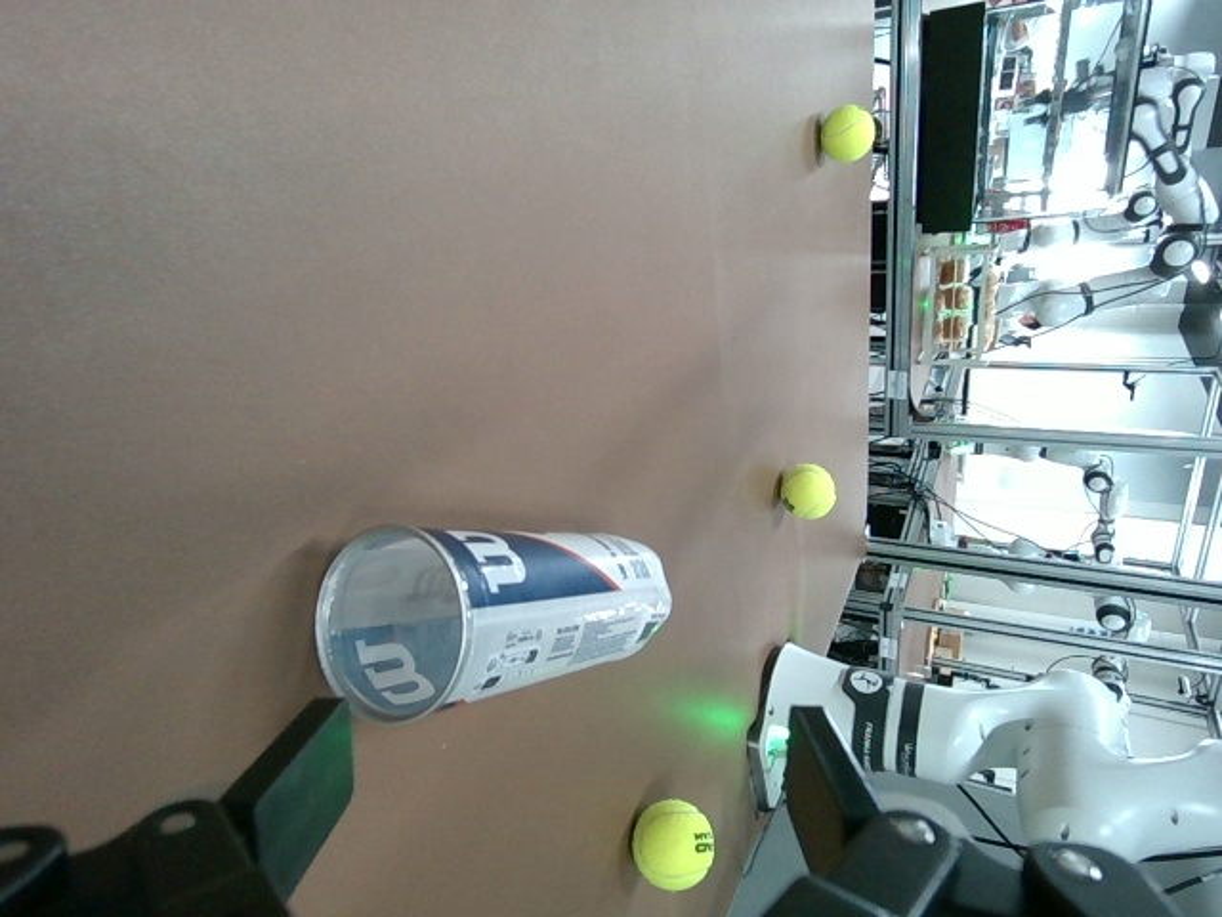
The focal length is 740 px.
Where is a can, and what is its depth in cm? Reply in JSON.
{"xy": [501, 616], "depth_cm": 29.9}
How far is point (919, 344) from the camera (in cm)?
205.2
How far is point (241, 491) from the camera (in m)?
0.261
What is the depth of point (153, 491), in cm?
23.4
